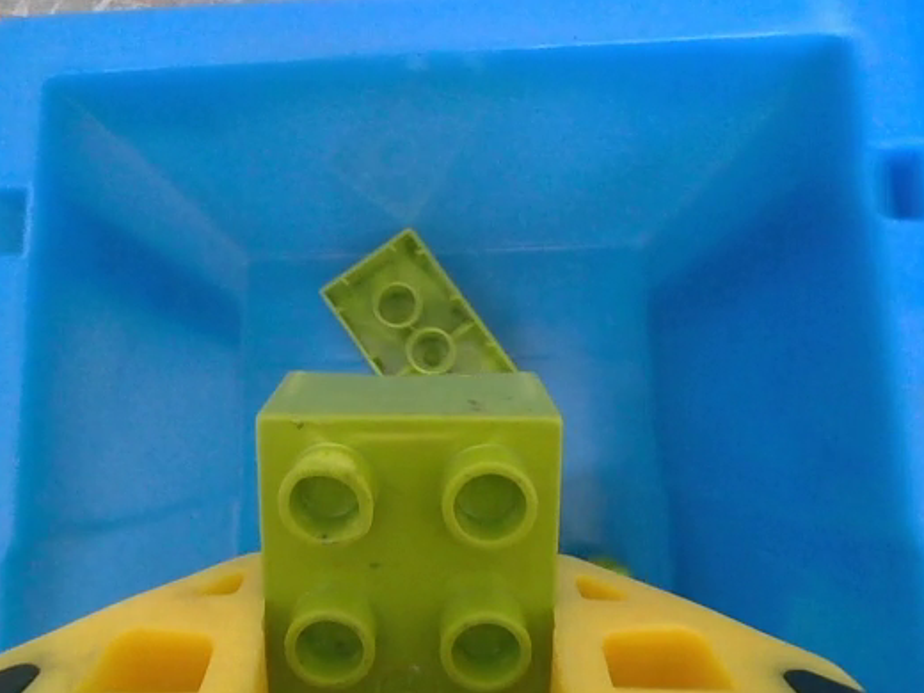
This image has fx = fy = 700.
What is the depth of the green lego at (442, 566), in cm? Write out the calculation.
Physical span ~ 2.9 cm
Edges: (263, 566), (555, 566)
Apparent span = 555 - 263 = 292 px
Distance = focal length * physical span / apparent span = 700 * 2.9 / 292 = 7.0 cm
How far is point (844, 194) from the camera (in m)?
0.108
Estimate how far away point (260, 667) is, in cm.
6.4
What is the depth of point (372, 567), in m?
0.069
